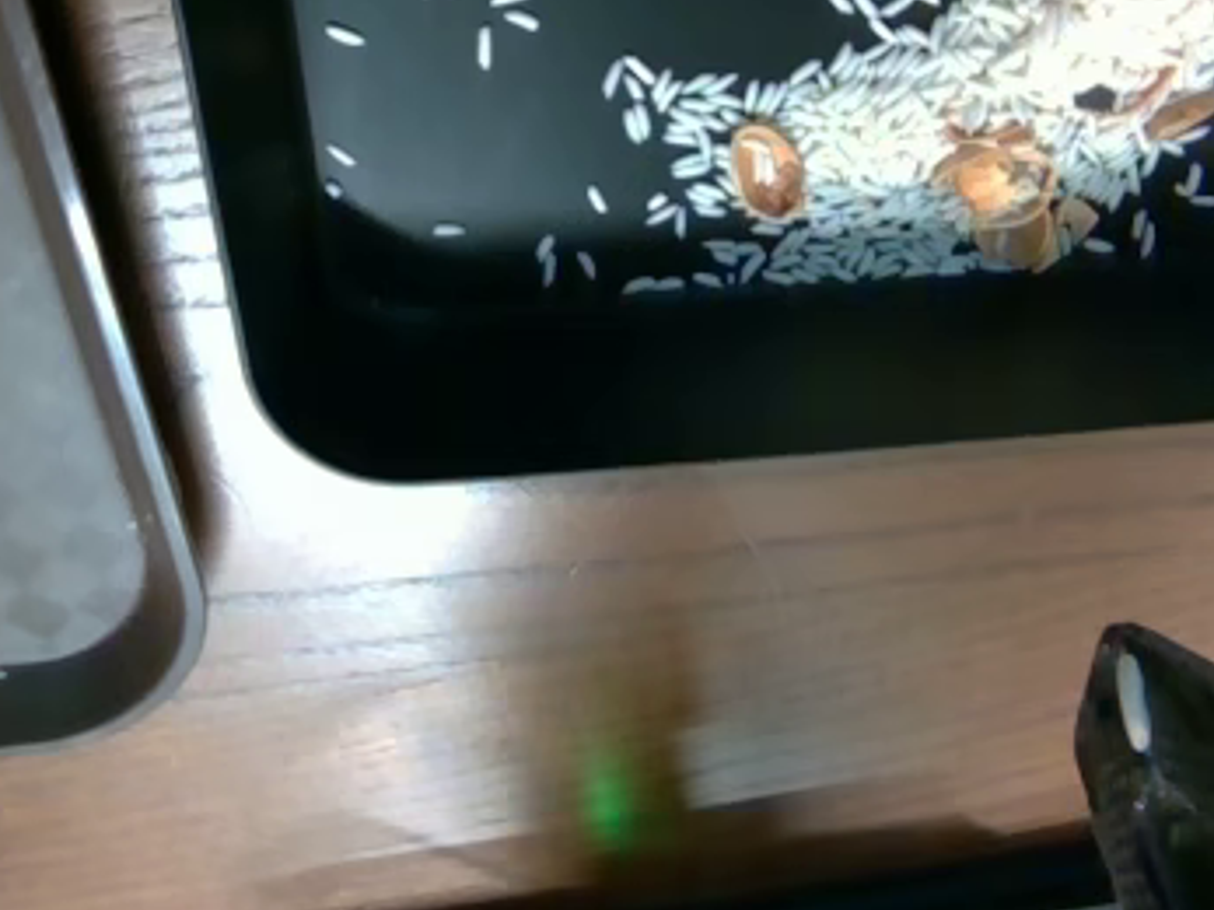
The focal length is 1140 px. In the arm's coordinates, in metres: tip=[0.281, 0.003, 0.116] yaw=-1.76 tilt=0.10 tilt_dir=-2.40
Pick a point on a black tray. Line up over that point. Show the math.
Black tray: at (442, 372)
Where the gripper would land: (444, 179)
Offset right in the picture ≈ -0.002 m
Offset up in the picture ≈ -0.034 m
Picture right, in the arm's axes = (cos(yaw), sin(yaw)) = (cos(-1.76), sin(-1.76)) = (-0.188, -0.982)
Picture up, in the arm's axes = (-sin(yaw), cos(yaw)) = (0.982, -0.188)
Move = offset right * picture right + offset up * picture up = -0.002 * (-0.188, -0.982) + (-0.034) * (0.982, -0.188) = (-0.033, 0.008) m
New position = tip + move = (0.281, 0.003) + (-0.033, 0.008) = (0.248, 0.011) m
Distance to move = sqrt((-0.033)^2 + 0.008^2) = 0.034 m
Lined up to begin with (within 0.02 m)? 0.034 >= 0.02, so no
